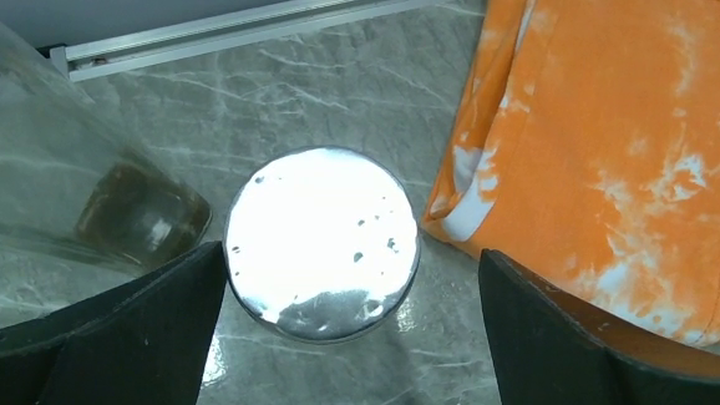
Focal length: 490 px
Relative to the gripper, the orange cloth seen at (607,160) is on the right.
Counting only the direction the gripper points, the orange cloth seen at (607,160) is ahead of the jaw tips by 11.7 cm.
